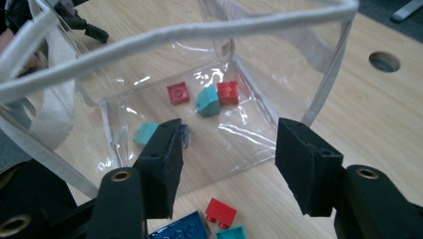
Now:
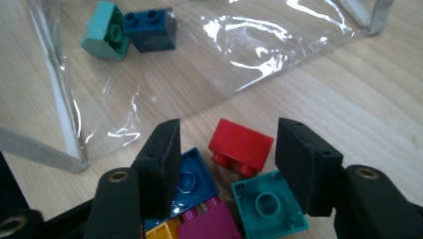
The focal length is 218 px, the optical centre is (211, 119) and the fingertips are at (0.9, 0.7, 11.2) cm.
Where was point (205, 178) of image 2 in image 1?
[201, 228]
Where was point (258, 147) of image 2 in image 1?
[229, 214]
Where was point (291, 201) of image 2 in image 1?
out of view
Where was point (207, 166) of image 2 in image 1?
[202, 221]
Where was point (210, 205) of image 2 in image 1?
out of view
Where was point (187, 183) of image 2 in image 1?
[191, 230]
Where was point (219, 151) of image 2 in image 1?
[210, 215]
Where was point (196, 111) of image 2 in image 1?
[197, 187]
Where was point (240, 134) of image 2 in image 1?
[221, 206]
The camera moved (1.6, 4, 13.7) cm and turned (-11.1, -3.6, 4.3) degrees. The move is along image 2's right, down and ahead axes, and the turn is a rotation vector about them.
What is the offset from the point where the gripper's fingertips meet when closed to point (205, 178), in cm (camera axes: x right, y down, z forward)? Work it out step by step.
Match in image 1: (201, 228)
Lens distortion: small
Without the rotation = (201, 228) rotated by (11.1, 3.6, -4.3) degrees = (221, 179)
Parallax in x = 221 - 205 = 16 px
Pixels from centre = 221 - 211 = 10 px
Depth = (focal length · move right - pixels from centre · move ahead) / parallax = (218 · 1.6 - 10 · 13.7) / 16 = (348.8 - 137) / 16 = 211.8 / 16 = 13.2 cm
Right of the camera = (x - centre x) · depth / focal length = (205 - 211) · 13.2 / 218 = -0.4 cm
Down from the camera = (y - centre y) · depth / focal length = (178 - 119) · 13.2 / 218 = 3.6 cm
Offset = (right, down, depth) - fingertips = (-0.4, 3.6, 13.2) - (0.9, 0.7, 11.2) = (-1.3, 2.9, 2.0) cm
Between the fingers? no
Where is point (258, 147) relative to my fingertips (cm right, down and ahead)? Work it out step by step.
Match in image 1: (229, 214)
Lens distortion: small
Without the rotation = (229, 214) rotated by (11.1, 3.6, -4.3) degrees = (247, 166)
Parallax in y = 166 - 147 = 19 px
Pixels from centre = 166 - 119 = 47 px
Depth = (focal length · move down - pixels from centre · move ahead) / parallax = (218 · 4 - 47 · 13.7) / 19 = (872 - 643.9) / 19 = 228.1 / 19 = 12.0 cm
Right of the camera = (x - centre x) · depth / focal length = (258 - 211) · 12.0 / 218 = 2.6 cm
Down from the camera = (y - centre y) · depth / focal length = (147 - 119) · 12.0 / 218 = 1.5 cm
Offset = (right, down, depth) - fingertips = (2.6, 1.5, 12.0) - (0.9, 0.7, 11.2) = (1.7, 0.8, 0.8) cm
Between the fingers? maybe
